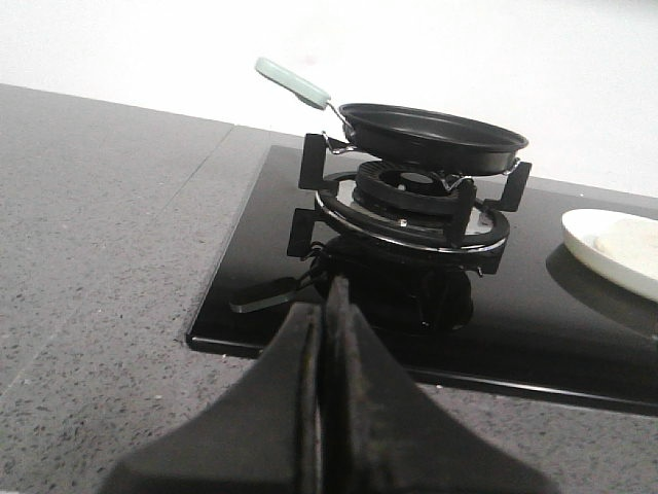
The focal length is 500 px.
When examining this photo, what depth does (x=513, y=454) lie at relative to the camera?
0.215 m

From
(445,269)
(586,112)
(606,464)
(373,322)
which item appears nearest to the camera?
(606,464)

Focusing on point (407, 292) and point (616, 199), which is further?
point (616, 199)

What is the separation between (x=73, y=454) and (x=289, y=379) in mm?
138

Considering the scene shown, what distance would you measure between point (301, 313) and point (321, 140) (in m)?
0.320

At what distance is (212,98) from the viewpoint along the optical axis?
2.316 ft

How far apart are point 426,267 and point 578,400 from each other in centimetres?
13.8

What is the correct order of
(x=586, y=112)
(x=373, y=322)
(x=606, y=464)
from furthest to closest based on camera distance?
(x=586, y=112) → (x=373, y=322) → (x=606, y=464)

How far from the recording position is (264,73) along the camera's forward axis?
35.2 centimetres

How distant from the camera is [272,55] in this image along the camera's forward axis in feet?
2.242

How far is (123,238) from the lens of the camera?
337mm

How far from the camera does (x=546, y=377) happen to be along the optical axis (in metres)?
0.265

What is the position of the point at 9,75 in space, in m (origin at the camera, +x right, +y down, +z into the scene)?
(-0.435, -0.201, 0.691)

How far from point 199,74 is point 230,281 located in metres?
0.473

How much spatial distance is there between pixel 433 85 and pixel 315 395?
0.666 m

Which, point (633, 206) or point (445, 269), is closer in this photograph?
point (445, 269)

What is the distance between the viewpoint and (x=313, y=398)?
0.279 feet

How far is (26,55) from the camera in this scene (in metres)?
0.680

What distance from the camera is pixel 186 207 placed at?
405 millimetres

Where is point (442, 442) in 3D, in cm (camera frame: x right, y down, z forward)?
(1.5, 2.9, 6.7)

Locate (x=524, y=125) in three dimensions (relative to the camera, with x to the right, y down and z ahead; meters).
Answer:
(0.279, -0.141, 0.724)

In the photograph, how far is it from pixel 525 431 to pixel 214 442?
207 millimetres
